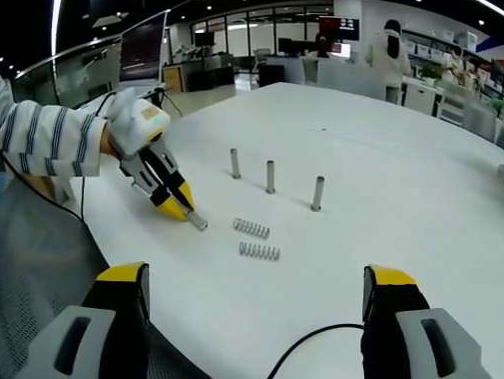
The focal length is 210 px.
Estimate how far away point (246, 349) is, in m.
0.157
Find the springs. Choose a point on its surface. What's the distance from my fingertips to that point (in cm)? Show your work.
Where the fingertips would meet: pixel (258, 272), depth: about 12.5 cm
Springs: pixel (258, 250), depth: about 25.5 cm
Ahead = object depth - fingertip depth = 25.5 - 12.5 = 13.0 cm
Right of the fingertips: about 0.5 cm
Down from the fingertips: about 3.2 cm
Distance = sqrt(ahead^2 + right^2 + down^2) = sqrt(13.0^2 + 0.5^2 + 3.2^2) = 13.4 cm
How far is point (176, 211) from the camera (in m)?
0.295
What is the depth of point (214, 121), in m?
0.671
